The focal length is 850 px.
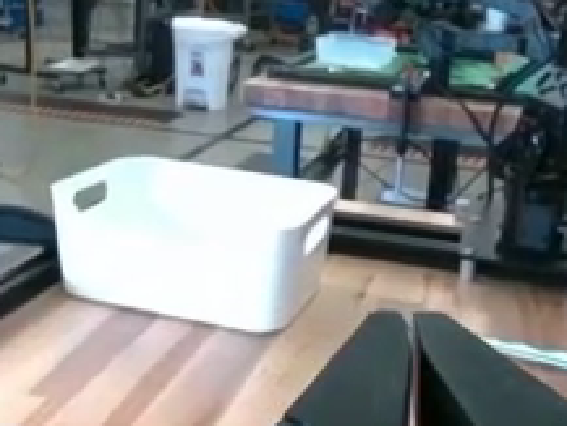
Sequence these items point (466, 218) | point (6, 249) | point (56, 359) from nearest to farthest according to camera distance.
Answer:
point (56, 359) < point (6, 249) < point (466, 218)

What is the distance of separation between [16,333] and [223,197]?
0.665 ft

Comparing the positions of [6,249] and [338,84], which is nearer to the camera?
[6,249]

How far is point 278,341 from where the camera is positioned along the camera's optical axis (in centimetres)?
59.1

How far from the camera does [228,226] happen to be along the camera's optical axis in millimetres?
707

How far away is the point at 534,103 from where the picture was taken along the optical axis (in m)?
0.705

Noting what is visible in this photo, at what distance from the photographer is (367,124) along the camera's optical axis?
184.7cm

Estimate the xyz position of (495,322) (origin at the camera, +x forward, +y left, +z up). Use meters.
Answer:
(0.641, -0.163, -0.084)

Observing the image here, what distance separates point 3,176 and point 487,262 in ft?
11.959

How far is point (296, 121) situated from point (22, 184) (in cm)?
234.1

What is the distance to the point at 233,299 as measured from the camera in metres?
0.589

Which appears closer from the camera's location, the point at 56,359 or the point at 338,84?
the point at 56,359

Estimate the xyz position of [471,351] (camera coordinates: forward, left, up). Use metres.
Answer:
(0.090, -0.020, -0.015)

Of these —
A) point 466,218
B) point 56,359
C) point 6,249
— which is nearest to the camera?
point 56,359

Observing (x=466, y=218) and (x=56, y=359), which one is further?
(x=466, y=218)

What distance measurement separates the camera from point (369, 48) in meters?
2.182

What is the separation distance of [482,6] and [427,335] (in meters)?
1.851

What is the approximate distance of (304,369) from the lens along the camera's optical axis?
1.816ft

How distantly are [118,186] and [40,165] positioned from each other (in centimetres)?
353.2

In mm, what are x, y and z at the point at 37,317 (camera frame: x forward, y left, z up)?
(607, 171, -73)

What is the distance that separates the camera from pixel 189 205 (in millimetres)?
716

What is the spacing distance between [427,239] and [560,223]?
0.409ft

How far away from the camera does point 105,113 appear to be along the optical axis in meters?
5.209
